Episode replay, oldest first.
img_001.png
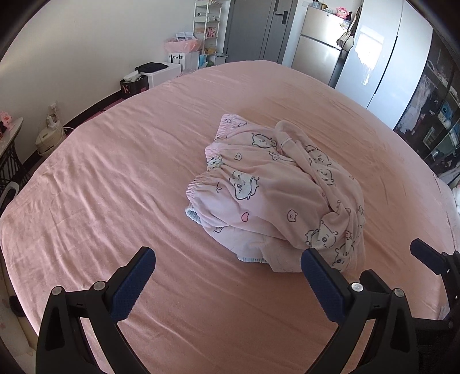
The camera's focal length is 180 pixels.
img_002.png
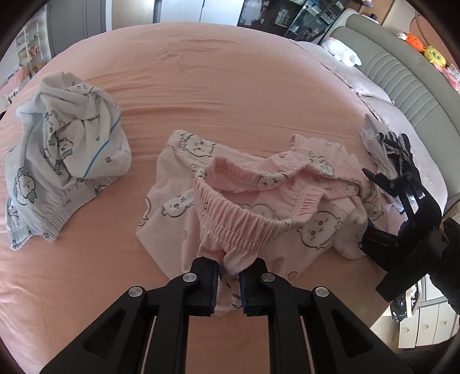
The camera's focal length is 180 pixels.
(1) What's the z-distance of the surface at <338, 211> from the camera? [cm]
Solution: 13.7 centimeters
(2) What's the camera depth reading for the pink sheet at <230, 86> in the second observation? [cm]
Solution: 27.8 centimeters
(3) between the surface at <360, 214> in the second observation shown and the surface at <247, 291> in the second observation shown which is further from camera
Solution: The surface at <360, 214> in the second observation shown
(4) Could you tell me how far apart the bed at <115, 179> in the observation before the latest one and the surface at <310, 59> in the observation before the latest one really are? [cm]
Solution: 193.0 centimeters
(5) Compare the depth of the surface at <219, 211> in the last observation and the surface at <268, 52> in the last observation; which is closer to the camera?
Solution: The surface at <219, 211> in the last observation
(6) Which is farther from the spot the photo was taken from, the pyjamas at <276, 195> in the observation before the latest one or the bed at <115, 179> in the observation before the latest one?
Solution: The bed
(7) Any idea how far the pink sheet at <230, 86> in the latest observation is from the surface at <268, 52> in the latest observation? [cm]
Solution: 39.2 centimeters
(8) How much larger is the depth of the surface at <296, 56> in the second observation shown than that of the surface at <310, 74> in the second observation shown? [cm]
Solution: 10.7 centimeters
